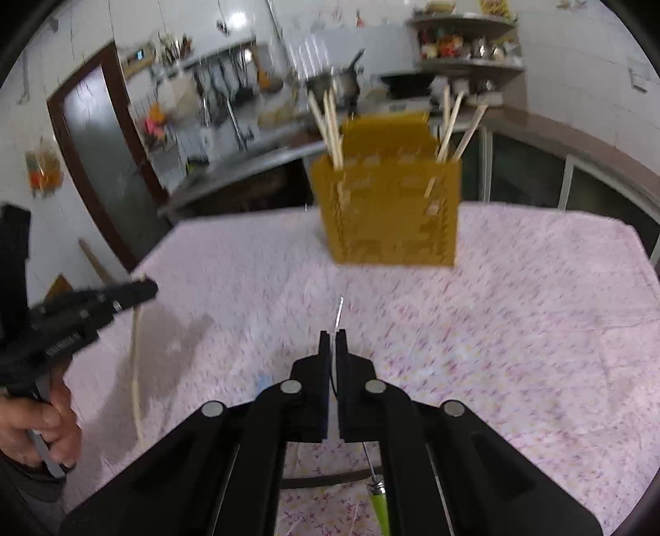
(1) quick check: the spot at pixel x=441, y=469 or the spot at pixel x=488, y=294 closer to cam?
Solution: The spot at pixel x=441, y=469.
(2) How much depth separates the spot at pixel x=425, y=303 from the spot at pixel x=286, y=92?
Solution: Roughly 883 millimetres.
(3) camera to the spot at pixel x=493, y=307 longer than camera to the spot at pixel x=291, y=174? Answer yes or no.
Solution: No.
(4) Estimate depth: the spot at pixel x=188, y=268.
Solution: Roughly 407 millimetres.
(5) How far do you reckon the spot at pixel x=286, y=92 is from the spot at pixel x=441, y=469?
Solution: Roughly 1524 millimetres.
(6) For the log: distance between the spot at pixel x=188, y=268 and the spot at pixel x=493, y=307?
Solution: Roughly 465 millimetres.
